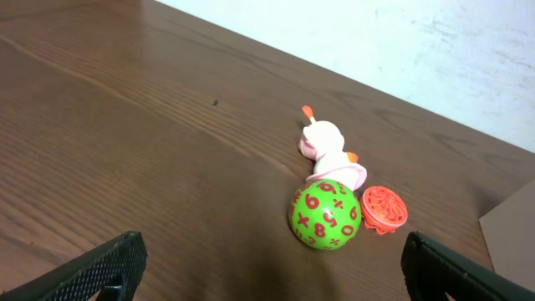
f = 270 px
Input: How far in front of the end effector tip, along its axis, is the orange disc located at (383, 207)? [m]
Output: about 0.167 meters
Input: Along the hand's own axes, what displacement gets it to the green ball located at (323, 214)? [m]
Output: 0.046 meters right, 0.075 meters down, 0.109 meters forward
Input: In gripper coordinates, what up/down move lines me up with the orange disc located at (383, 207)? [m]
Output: 0.113 meters down
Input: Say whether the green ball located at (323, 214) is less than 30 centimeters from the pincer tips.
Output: yes
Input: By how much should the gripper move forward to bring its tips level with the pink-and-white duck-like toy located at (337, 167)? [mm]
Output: about 185 millimeters
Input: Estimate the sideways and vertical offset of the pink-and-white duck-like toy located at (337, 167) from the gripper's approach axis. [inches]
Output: 2.9 inches right, 2.9 inches down
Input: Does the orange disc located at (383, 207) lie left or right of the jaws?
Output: right
